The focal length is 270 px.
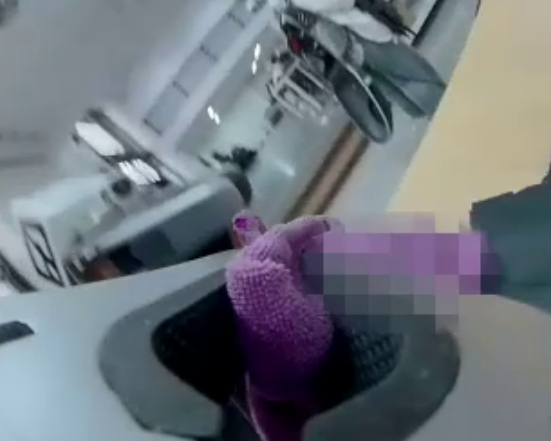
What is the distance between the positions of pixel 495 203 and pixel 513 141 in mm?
113

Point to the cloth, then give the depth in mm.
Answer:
(273, 299), 87 mm

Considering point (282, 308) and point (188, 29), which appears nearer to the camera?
point (282, 308)

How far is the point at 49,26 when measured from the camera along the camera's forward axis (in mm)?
1527

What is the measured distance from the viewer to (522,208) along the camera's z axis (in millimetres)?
163

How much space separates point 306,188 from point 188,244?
2671 millimetres

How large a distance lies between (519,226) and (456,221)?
112mm

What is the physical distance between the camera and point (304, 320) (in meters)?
0.09

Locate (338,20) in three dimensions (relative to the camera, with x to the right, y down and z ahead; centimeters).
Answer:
(31.0, -94.4, 104.9)

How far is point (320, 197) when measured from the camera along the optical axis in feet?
8.43

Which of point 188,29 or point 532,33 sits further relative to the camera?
point 188,29

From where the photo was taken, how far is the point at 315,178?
2.74 metres

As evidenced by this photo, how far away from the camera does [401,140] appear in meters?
1.99

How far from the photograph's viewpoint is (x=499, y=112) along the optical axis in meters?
0.26

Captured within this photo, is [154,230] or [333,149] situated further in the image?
[333,149]

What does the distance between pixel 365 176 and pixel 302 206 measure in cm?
73.4

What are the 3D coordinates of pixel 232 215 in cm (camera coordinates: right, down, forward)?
(-2.4, -0.2, 15.5)

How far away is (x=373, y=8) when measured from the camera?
121.2 centimetres
